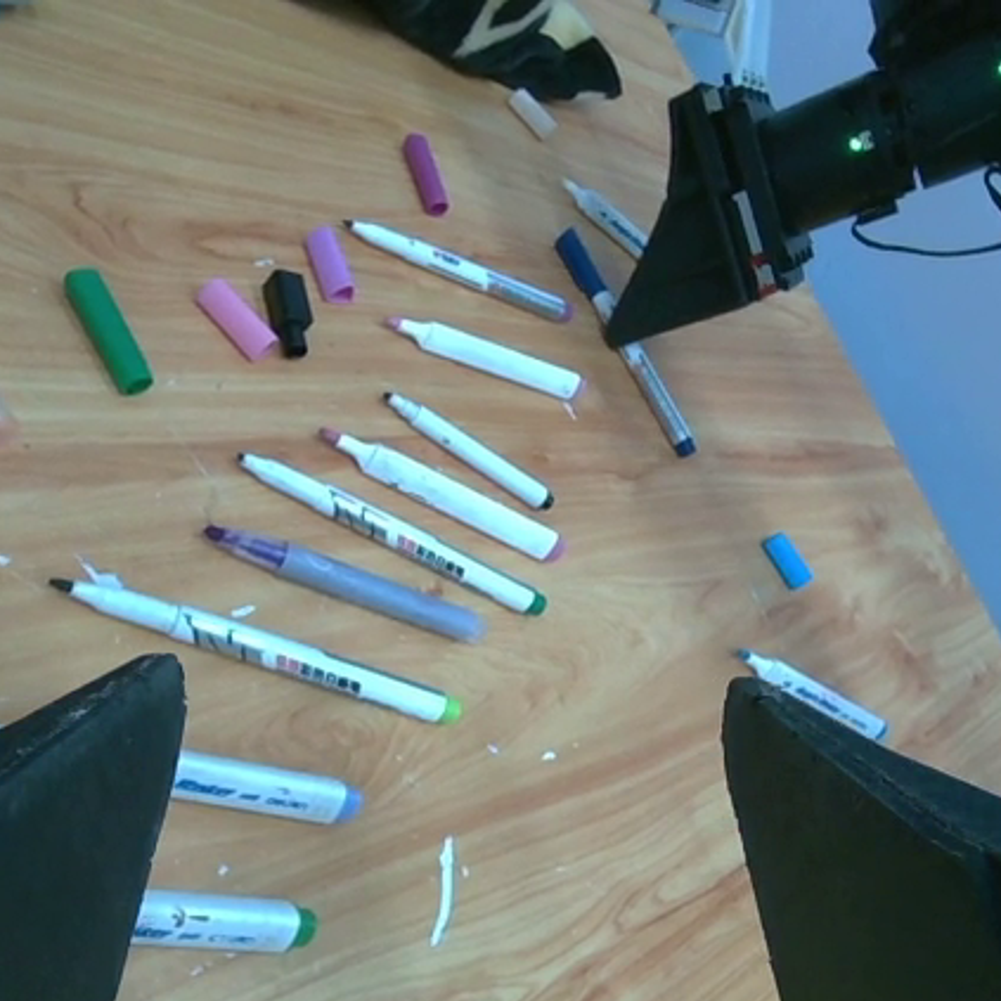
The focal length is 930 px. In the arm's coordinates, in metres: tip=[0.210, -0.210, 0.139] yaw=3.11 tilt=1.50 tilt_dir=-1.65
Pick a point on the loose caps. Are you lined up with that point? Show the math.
Loose caps: pixel (107, 330)
Spot straight below the gripper: (154, 880)
Offset right in the picture ≈ -0.056 m
Offset up in the picture ≈ 0.157 m
Picture right, in the arm's axes = (cos(yaw), sin(yaw)) = (cos(3.11), sin(3.11)) = (-1.000, 0.032)
Picture up, in the arm's axes = (-sin(yaw), cos(yaw)) = (-0.032, -1.000)
Move = offset right × picture right + offset up × picture up = -0.056 × (-1.000, 0.032) + 0.157 × (-0.032, -1.000) = (0.051, -0.159) m
Target = tip + move = (0.210, -0.210) + (0.051, -0.159) = (0.261, -0.369) m
Length of the move = √(0.051² + (-0.159)²) = 0.167 m
Lined up (within 0.02 m)? 0.167 ≥ 0.02, so no
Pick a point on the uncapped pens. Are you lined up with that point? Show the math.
Uncapped pens: pixel (394, 538)
Spot straight below the gripper: (154, 880)
Offset right in the picture ≈ 0.056 m
Offset up in the picture ≈ 0.130 m
Picture right, in the arm's axes = (cos(yaw), sin(yaw)) = (cos(3.11), sin(3.11)) = (-1.000, 0.032)
Picture up, in the arm's axes = (-sin(yaw), cos(yaw)) = (-0.032, -1.000)
Move = offset right × picture right + offset up × picture up = 0.056 × (-1.000, 0.032) + 0.130 × (-0.032, -1.000) = (-0.060, -0.128) m
Target = tip + move = (0.210, -0.210) + (-0.060, -0.128) = (0.150, -0.338) m
Length of the move = √((-0.060)² + (-0.128)²) = 0.141 m
Lined up (within 0.02 m)? 0.141 ≥ 0.02, so no
